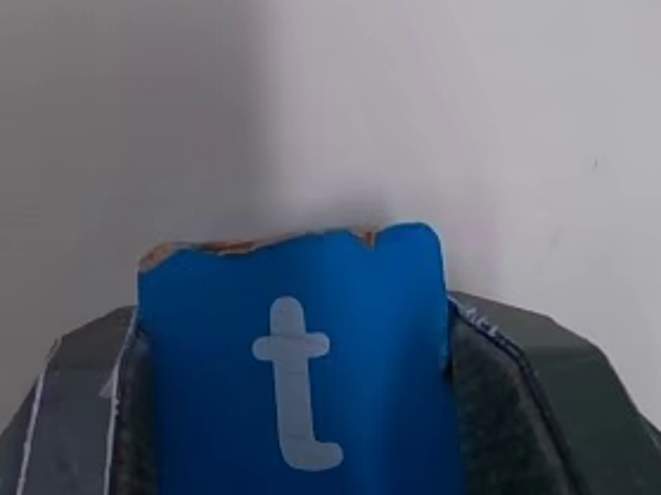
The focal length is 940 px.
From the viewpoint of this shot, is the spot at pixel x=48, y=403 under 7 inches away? yes
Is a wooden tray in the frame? no
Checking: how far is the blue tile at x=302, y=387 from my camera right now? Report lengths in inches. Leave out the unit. 3.6
